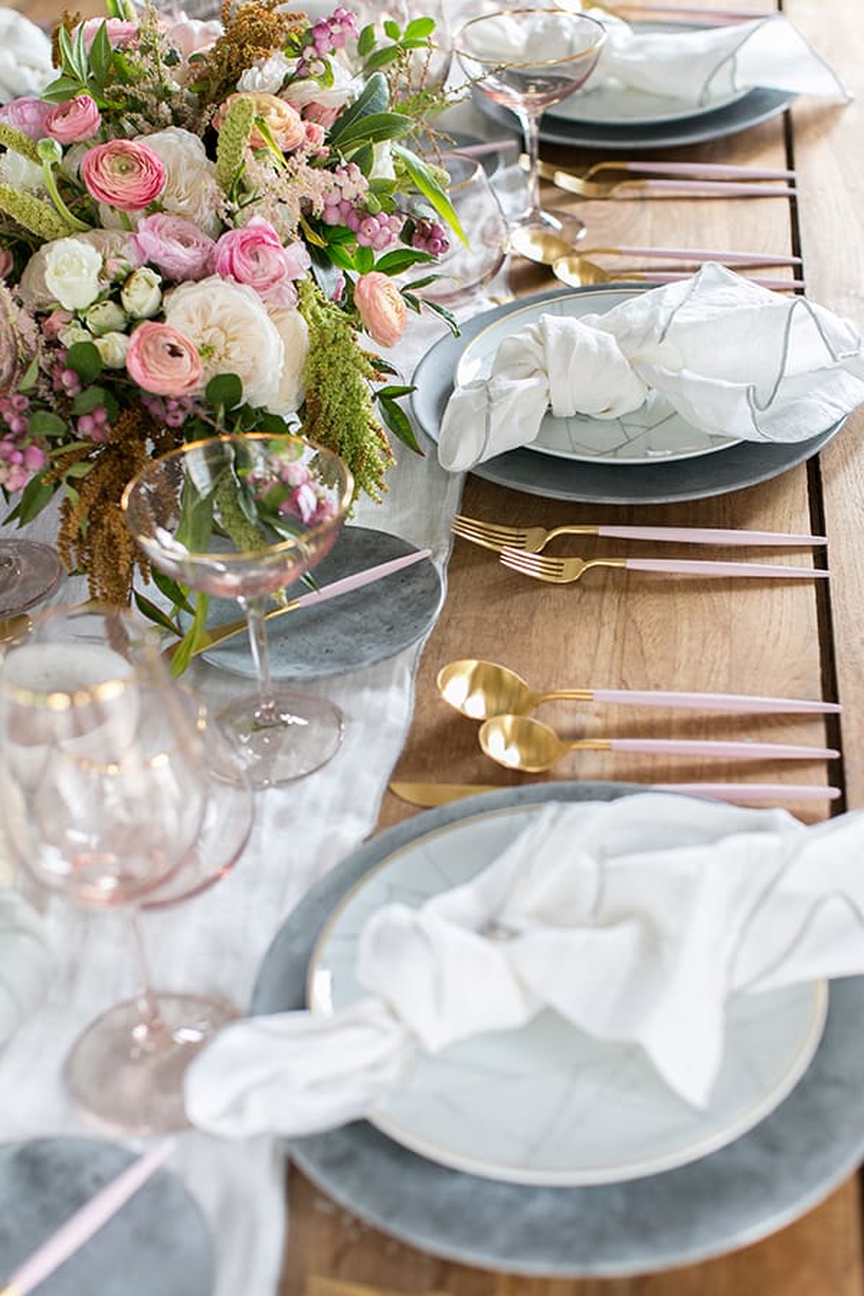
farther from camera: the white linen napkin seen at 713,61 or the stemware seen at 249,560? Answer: The white linen napkin lies farther out.
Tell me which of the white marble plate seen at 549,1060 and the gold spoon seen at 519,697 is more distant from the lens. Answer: Looks like the gold spoon.
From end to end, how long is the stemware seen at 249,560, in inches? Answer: Best guess, 7.2 in.
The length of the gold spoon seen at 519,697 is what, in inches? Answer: Roughly 8.5 in.
